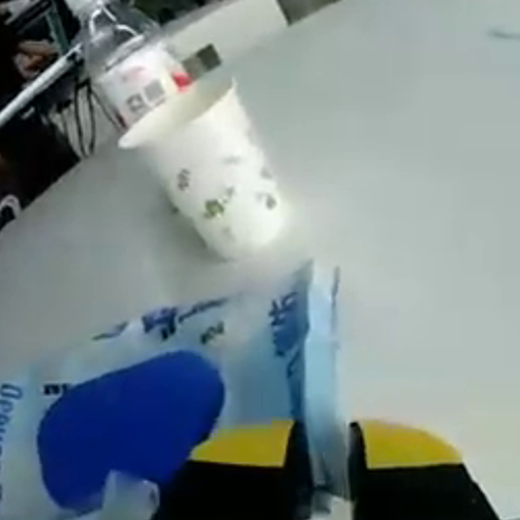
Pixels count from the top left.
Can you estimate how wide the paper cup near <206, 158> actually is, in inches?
Probably around 1.9 in.

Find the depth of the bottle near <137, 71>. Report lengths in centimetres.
Maybe 23.3 cm.

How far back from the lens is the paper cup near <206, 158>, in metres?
Maybe 0.189 m.

